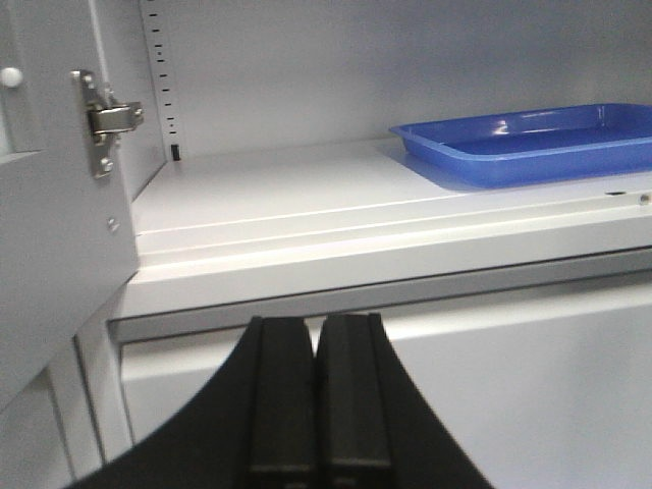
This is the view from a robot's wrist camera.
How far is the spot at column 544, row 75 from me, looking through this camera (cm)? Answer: The camera is 78.2cm from the spot at column 544, row 75.
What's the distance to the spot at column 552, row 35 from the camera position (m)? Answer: The camera is 0.767m from the spot at column 552, row 35.
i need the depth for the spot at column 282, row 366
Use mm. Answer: Estimated at 93mm.
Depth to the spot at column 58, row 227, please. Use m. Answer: The depth is 0.239m.
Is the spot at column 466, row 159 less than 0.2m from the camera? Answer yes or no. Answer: no
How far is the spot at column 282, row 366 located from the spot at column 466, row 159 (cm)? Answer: Roughly 37.4cm in a straight line.
